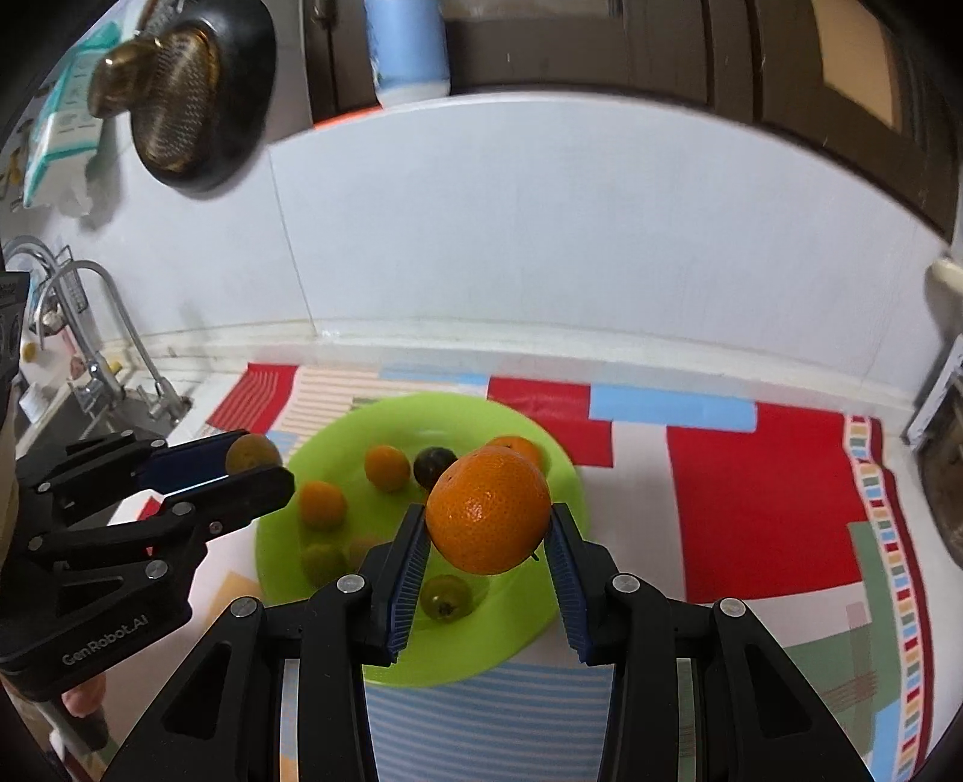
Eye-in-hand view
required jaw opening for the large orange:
4 centimeters.
